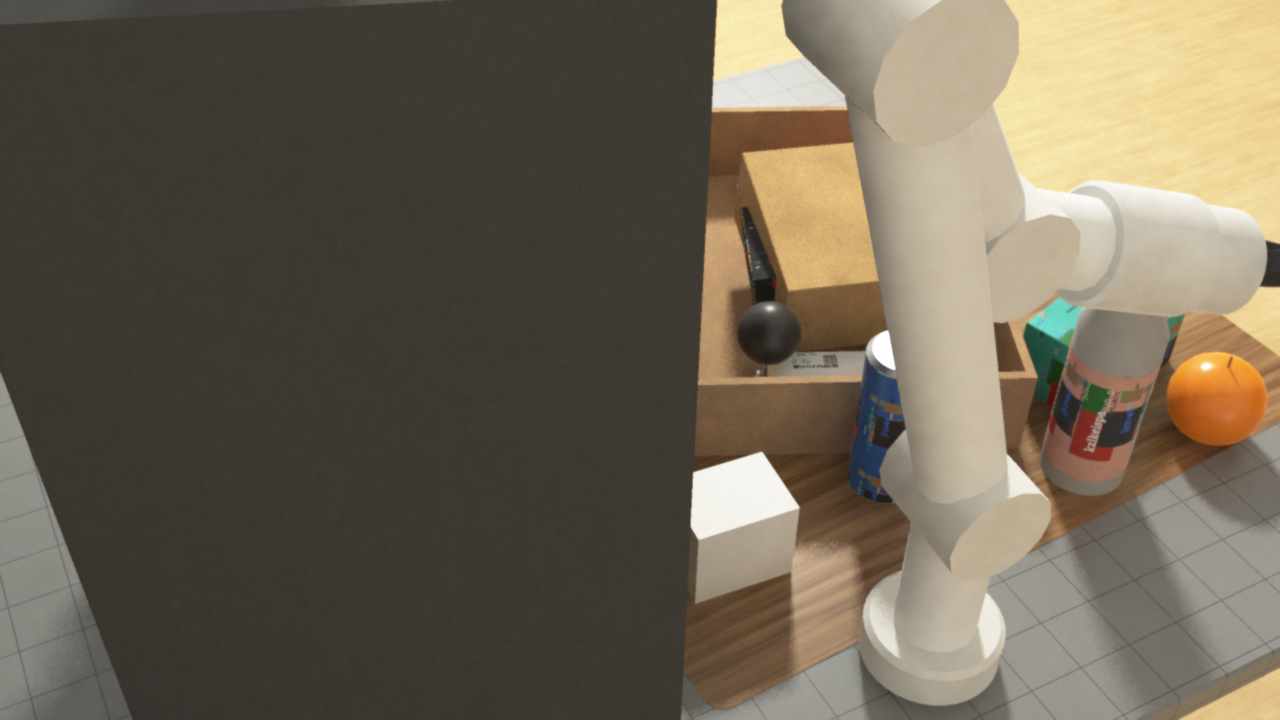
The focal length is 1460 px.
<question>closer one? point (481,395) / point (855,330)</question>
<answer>Point (481,395).</answer>
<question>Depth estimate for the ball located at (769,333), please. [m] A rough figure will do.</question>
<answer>1.10 m.</answer>
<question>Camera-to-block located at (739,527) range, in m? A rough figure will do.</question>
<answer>0.99 m.</answer>
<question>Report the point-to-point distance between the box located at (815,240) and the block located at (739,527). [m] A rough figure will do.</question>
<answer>0.28 m.</answer>
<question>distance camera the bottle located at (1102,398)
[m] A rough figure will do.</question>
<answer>1.04 m.</answer>
